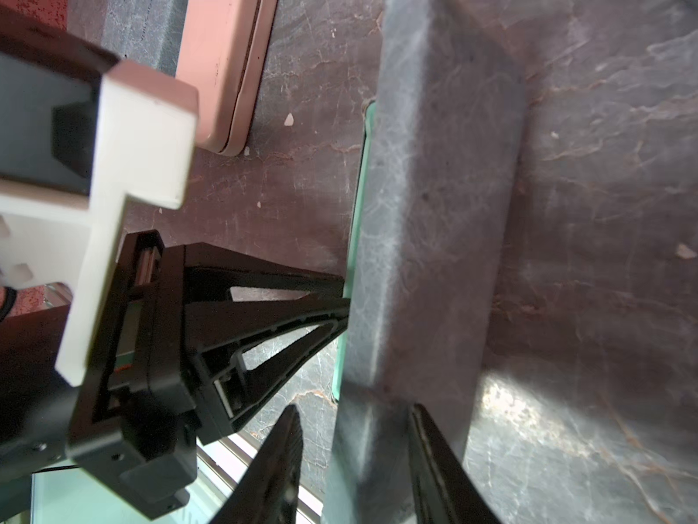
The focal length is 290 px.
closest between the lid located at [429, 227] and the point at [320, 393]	The lid located at [429, 227].
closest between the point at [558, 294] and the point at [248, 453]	The point at [558, 294].
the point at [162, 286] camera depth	12.2cm.
